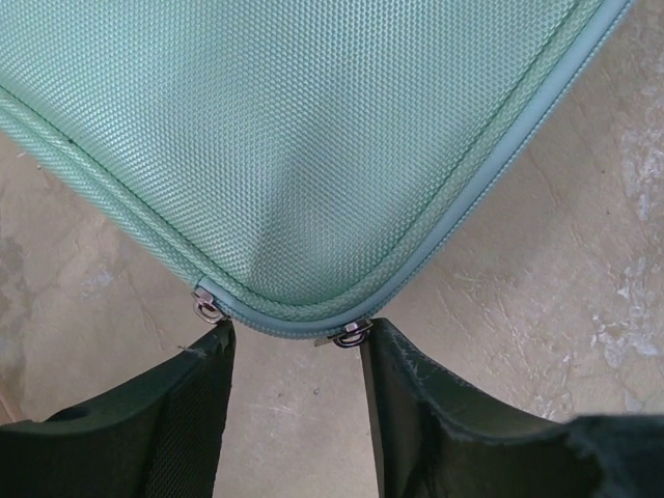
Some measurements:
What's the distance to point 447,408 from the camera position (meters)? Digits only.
0.078
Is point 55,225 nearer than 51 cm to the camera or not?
yes
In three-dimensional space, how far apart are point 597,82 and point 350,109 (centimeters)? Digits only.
14.0
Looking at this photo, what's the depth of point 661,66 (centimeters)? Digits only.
19.3
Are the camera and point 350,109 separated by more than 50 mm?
yes
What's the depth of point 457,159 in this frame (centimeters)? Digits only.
12.3
